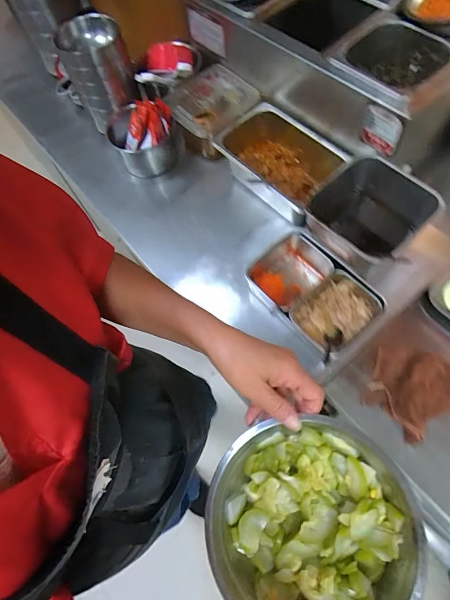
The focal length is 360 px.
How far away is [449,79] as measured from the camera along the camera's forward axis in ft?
1.917

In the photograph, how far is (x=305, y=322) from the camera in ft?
2.134

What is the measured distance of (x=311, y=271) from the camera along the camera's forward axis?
70.2 cm

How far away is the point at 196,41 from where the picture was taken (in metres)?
0.837

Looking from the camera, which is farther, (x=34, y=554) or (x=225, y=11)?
(x=225, y=11)

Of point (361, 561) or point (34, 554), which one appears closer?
point (34, 554)

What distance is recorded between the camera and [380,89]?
1.888 ft

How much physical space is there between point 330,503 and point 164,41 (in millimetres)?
999

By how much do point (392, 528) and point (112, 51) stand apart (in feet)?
3.116

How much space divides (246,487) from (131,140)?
0.761 meters

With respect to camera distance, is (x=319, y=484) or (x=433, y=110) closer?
(x=319, y=484)

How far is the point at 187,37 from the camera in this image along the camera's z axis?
852 millimetres

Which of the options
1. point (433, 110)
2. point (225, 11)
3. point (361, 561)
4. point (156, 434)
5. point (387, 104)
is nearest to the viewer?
point (361, 561)

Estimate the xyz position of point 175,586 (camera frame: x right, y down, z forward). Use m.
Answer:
(-0.159, 0.932, 1.186)

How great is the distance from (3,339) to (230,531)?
27.9 cm

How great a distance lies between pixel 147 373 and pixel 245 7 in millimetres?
759

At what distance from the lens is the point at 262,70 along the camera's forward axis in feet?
2.473

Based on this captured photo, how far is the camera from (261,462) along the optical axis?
0.378 m

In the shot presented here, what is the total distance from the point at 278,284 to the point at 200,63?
1.932ft

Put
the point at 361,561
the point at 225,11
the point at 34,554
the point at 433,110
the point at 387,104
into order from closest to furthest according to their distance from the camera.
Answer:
the point at 34,554 < the point at 361,561 < the point at 387,104 < the point at 433,110 < the point at 225,11

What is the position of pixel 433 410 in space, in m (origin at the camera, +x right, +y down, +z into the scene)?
(0.344, 0.182, 0.602)

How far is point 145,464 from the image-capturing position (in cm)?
45.2

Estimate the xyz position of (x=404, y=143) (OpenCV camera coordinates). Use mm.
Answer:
(364, -317, 741)
